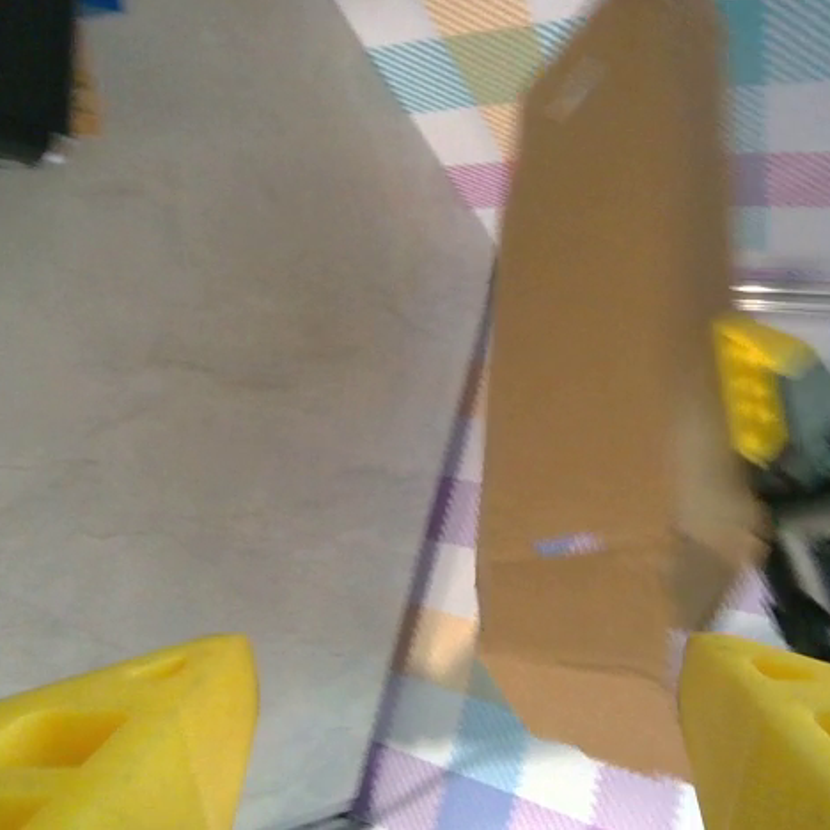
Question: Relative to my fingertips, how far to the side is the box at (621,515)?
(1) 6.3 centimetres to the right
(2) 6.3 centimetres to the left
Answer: (1)

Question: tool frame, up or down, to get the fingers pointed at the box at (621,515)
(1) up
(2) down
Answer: (2)

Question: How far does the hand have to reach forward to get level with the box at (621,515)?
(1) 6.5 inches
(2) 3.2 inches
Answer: (1)

